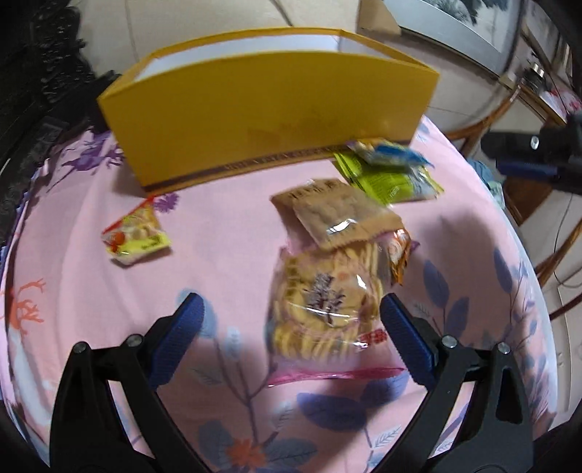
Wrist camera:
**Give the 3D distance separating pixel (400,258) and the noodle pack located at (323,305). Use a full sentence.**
Pixel (400,258) and the noodle pack located at (323,305) sit about 2.7 inches from each other.

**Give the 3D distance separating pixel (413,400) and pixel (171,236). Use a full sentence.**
Measured point to point, pixel (413,400) and pixel (171,236) are 9.2 inches apart.

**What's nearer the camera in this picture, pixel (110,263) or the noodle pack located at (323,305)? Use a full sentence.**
Comparing pixel (110,263) and the noodle pack located at (323,305), the smaller distance from the camera belongs to the noodle pack located at (323,305).

